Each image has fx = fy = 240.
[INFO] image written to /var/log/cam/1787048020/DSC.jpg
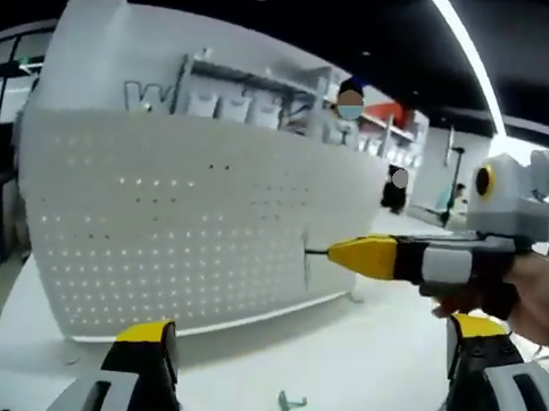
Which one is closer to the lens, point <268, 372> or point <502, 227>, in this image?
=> Point <502, 227>.
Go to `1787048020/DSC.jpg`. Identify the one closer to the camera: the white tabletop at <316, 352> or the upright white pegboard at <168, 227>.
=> The upright white pegboard.
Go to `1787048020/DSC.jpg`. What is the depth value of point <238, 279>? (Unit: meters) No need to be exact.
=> 0.42 m.
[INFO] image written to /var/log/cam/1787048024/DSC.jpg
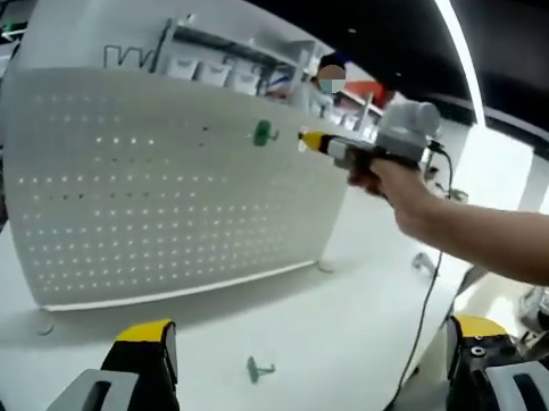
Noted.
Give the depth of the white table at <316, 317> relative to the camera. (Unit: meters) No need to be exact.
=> 0.45 m.
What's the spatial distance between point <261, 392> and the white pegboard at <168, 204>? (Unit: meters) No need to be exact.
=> 0.31 m.
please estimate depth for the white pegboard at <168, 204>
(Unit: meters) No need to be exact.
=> 0.35 m.
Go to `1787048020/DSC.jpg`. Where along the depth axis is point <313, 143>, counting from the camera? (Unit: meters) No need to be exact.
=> 0.41 m.
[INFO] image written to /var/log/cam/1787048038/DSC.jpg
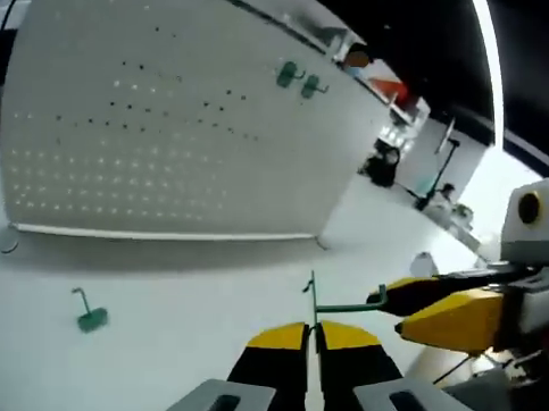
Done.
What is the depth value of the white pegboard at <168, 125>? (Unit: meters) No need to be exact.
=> 0.30 m.
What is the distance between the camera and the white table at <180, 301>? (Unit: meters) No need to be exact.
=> 0.29 m.
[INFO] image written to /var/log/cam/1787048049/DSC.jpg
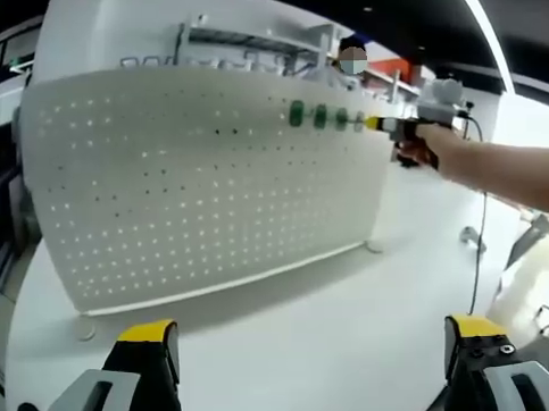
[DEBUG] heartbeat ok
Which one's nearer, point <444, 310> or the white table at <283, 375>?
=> The white table at <283, 375>.
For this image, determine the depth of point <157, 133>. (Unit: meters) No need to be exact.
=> 0.28 m.
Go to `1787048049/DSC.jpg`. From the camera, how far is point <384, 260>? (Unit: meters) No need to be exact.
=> 0.55 m.
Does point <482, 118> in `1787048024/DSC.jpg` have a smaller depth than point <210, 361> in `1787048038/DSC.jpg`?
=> No.
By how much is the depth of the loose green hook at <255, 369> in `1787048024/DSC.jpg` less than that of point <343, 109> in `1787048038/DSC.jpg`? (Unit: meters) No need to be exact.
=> 0.13 m.
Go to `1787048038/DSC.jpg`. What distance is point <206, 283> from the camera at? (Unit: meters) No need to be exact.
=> 0.34 m.
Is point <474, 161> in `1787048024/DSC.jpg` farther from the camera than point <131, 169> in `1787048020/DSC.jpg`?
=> Yes.
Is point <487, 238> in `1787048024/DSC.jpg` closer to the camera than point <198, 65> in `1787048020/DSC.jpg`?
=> Yes.
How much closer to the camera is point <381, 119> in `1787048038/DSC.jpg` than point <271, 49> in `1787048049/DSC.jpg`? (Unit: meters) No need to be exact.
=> 1.97 m.
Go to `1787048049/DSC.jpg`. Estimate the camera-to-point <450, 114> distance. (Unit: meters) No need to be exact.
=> 0.27 m.
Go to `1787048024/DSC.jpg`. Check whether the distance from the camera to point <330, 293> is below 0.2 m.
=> No.
